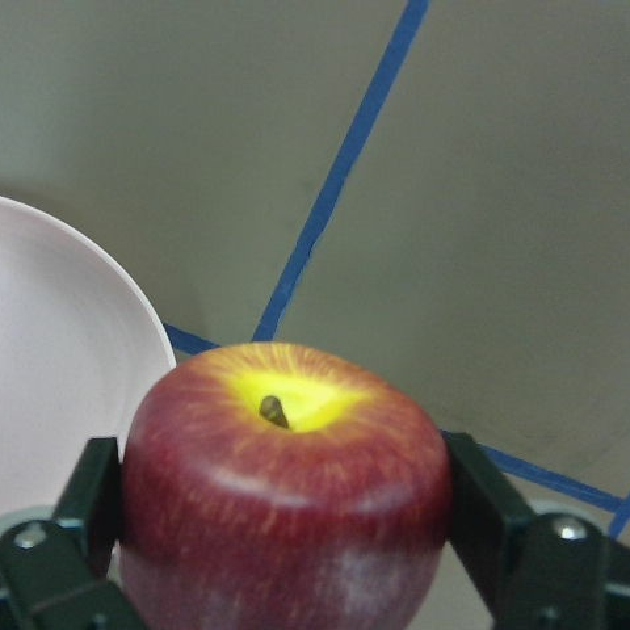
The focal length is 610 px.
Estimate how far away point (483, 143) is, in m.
0.291
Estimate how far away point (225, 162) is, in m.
0.281
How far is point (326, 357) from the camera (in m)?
0.160
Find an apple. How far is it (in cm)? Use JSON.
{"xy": [288, 486], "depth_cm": 11.3}
